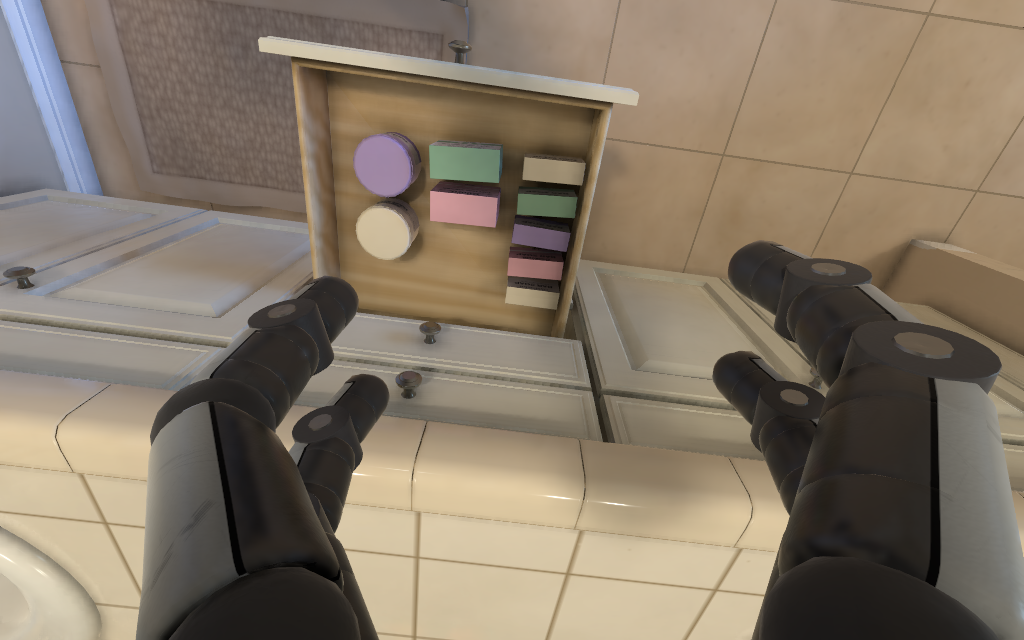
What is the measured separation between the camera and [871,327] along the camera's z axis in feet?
0.239

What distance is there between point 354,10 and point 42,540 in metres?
1.050

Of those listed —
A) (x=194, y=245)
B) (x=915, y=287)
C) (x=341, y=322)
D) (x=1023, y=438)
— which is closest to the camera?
(x=341, y=322)

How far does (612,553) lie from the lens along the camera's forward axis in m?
0.415

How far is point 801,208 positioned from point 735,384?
4.107 feet

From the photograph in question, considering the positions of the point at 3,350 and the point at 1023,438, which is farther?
the point at 1023,438

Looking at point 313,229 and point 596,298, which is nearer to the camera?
point 313,229

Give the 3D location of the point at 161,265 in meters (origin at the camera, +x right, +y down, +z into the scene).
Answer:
(-0.606, -0.094, 0.730)

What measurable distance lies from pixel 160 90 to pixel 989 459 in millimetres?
1455

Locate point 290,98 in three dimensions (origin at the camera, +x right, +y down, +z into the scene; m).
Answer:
(-0.538, -0.538, 1.026)

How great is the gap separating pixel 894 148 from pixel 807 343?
53.99 inches

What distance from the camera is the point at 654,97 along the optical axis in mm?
1008

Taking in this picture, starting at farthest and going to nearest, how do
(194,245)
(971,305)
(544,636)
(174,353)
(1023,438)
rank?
1. (971,305)
2. (194,245)
3. (1023,438)
4. (174,353)
5. (544,636)

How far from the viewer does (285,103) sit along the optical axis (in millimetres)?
1032

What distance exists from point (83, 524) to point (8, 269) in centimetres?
44.0

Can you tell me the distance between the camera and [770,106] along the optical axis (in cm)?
100.9

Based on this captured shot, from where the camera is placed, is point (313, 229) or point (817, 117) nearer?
point (313, 229)

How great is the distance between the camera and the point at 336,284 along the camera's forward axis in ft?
0.408

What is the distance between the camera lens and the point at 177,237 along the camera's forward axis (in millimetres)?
858

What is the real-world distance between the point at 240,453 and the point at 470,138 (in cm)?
66.9

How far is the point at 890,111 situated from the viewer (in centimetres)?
100.6

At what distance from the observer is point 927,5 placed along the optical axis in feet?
2.984

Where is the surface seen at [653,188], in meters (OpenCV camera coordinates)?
(0.371, -0.345, 1.106)
